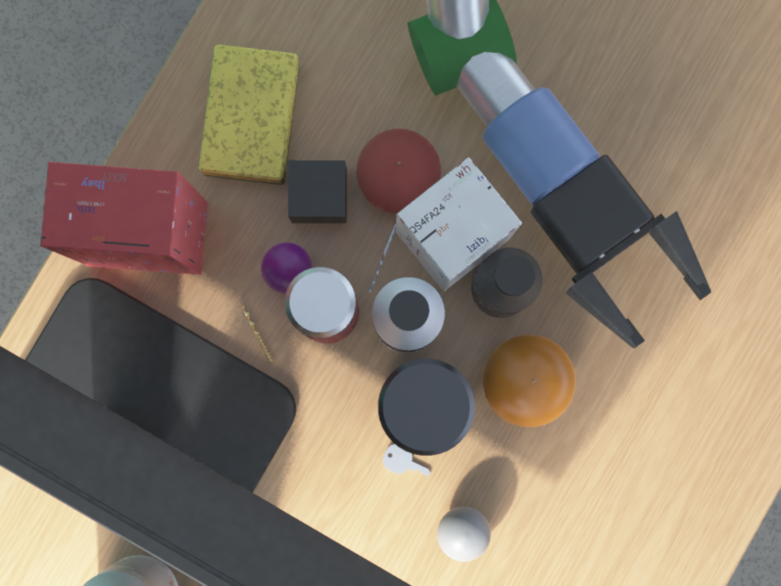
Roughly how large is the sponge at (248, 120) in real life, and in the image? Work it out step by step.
Actual size ≈ 11.0 cm
Edges: (241, 180), (257, 49)
Size in pixels = √((257 − 241)² + (180 − 49)²) = 132 px
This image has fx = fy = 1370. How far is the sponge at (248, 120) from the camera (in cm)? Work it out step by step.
Distance = focal length × actual size ÷ size in pixels = 1370 × 11.0 ÷ 132 = 114.2 cm
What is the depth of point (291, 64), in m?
1.14
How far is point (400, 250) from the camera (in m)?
1.16
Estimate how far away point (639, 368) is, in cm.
115.5
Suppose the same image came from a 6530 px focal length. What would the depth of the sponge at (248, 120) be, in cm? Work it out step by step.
Distance = focal length × actual size ÷ size in pixels = 6530 × 11.0 ÷ 132 = 544.2 cm
